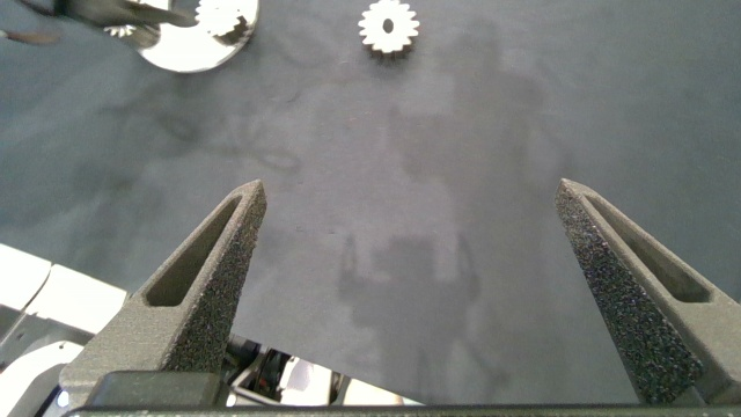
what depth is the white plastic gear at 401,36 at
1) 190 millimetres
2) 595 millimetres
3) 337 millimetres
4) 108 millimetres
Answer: 3
